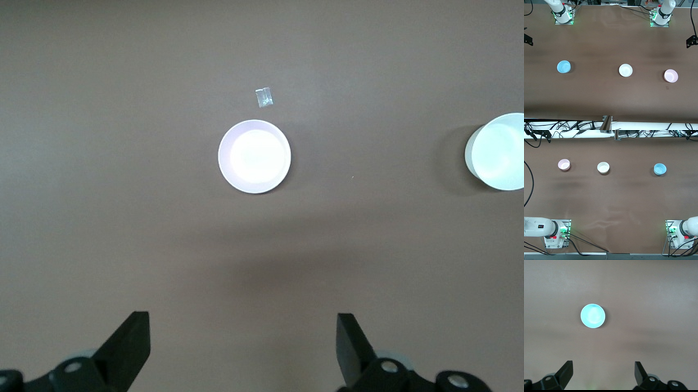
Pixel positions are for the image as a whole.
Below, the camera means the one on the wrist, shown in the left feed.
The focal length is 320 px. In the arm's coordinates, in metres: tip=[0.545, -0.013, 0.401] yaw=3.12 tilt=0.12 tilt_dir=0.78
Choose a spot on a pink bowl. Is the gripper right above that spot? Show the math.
Pink bowl: pixel (255, 157)
Spot straight below the gripper: (278, 194)
Error right in the picture ≈ -0.039 m
Error up in the picture ≈ 0.066 m
Picture right, in the arm's axes = (cos(yaw), sin(yaw)) = (cos(3.12), sin(3.12)) = (-1.000, 0.022)
Picture up, in the arm's axes = (-sin(yaw), cos(yaw)) = (-0.022, -1.000)
Move = error right × picture right + error up × picture up = -0.039 × (-1.000, 0.022) + 0.066 × (-0.022, -1.000) = (0.038, -0.067) m
Target = tip + move = (0.545, -0.013) + (0.038, -0.067) = (0.583, -0.080) m
Distance to move = √(0.038² + (-0.067)²) = 0.077 m
Lined up (within 0.02 m)? 0.077 ≥ 0.02, so no
